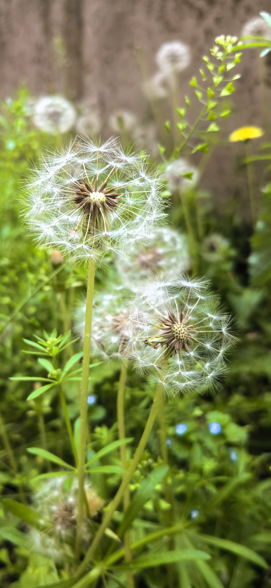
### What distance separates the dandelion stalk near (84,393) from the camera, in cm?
~19.4 centimetres

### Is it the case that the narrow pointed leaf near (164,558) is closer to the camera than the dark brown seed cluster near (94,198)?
No

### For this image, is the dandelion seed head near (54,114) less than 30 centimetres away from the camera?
No

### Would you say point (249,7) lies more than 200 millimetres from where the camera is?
Yes

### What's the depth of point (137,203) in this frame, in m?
~0.203 metres

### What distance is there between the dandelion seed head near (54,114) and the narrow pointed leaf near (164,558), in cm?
~43.9 centimetres

